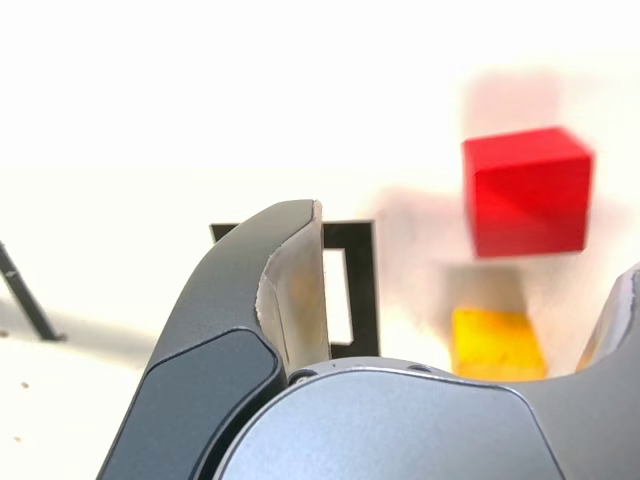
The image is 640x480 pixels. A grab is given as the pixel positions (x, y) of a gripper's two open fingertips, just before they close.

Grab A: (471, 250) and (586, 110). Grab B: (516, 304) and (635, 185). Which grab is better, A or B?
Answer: A

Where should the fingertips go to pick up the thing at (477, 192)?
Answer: [[439, 192], [595, 175]]

